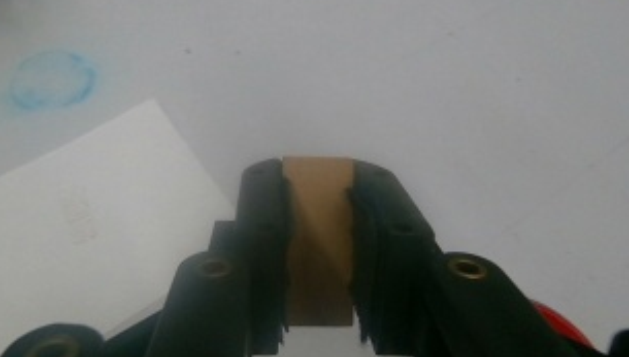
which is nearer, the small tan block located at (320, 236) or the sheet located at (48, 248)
The small tan block, I think.

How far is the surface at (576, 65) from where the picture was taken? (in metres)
About 0.310 m.

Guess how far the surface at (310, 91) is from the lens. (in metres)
About 0.273 m.

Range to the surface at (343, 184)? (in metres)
It's roughly 0.101 m from the lens.

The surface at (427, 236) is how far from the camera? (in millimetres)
The depth is 79 mm.

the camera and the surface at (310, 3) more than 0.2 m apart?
Yes

